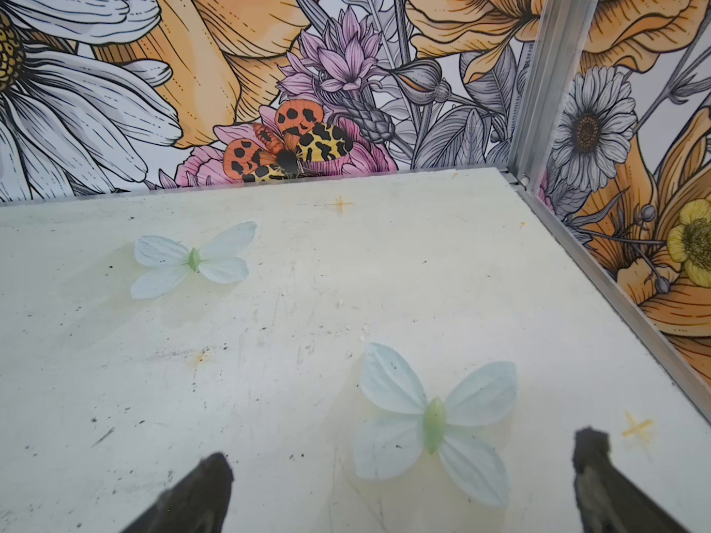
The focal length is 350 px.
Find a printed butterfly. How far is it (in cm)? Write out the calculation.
Pixel: (272, 155)
Opposite edges: (224, 171), (326, 123)
Span in the image = sqrt((326 - 224)^2 + (171 - 123)^2) = 113 px
Physical span ≈ 13.4 cm
Distance = focal length * physical span / span in the image = 350 * 13.4 / 113 = 41.5 cm
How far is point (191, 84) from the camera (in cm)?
35.4
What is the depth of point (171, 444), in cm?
19.5
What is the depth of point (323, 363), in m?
0.235
